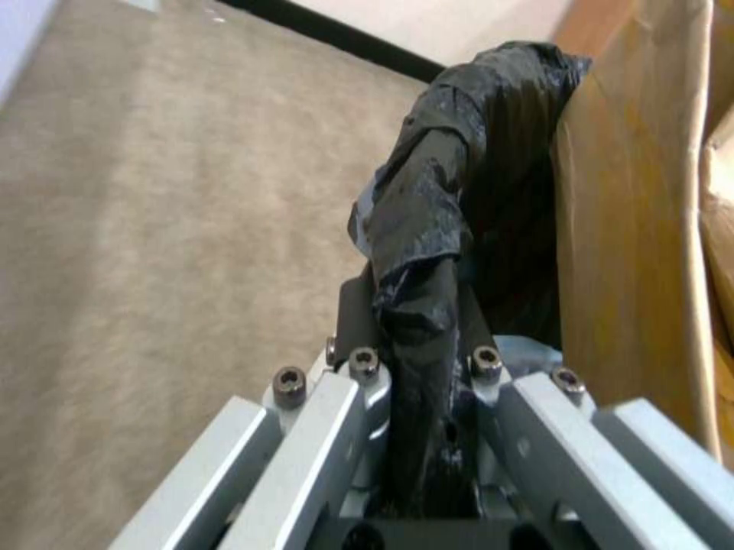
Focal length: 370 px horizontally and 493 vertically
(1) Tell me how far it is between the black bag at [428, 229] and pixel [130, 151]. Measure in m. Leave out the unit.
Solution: 0.580
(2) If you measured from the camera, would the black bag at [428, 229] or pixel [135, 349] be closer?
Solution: black bag at [428, 229]
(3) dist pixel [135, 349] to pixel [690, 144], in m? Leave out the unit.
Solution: 0.473
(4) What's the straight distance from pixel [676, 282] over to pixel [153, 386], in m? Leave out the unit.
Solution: 0.443
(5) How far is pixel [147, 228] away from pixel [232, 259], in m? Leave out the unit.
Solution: 0.112
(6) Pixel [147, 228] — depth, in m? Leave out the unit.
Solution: 0.490
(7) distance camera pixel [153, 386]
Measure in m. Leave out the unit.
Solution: 0.399
